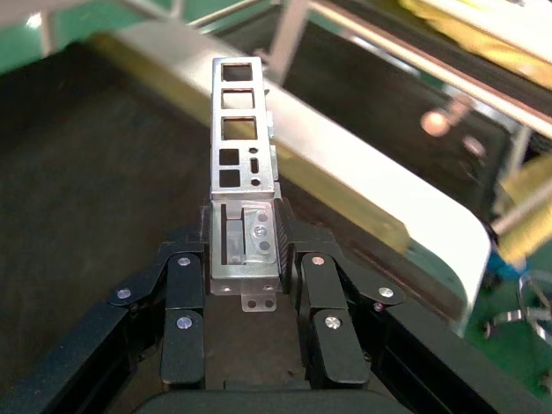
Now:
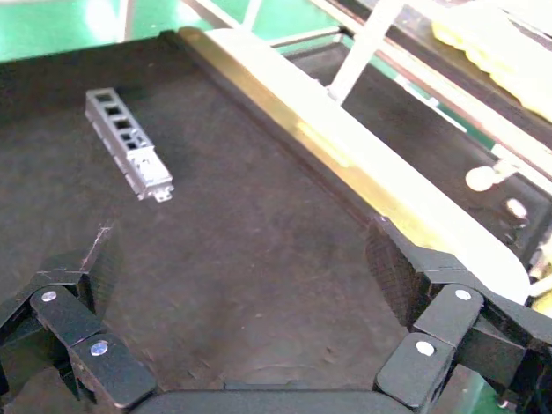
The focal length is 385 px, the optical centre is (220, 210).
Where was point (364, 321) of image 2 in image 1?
hidden
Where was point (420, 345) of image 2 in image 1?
on the gripper
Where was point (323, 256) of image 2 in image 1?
hidden
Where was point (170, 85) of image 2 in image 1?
[85, 106]
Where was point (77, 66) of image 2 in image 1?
out of view
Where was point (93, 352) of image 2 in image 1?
on the gripper
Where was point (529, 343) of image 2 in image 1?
on the gripper
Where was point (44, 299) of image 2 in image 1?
on the gripper
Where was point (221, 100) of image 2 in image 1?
[144, 111]
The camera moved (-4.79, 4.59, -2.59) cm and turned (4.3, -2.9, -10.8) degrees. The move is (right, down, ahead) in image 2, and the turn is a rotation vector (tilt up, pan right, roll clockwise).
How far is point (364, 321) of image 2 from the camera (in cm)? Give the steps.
Match in image 1: hidden, so can't triangulate
Depth by eye: about 35.8 cm
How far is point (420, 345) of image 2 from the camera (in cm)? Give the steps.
Match in image 1: it moves with the camera, so can't triangulate
Depth by eye: about 8.5 cm
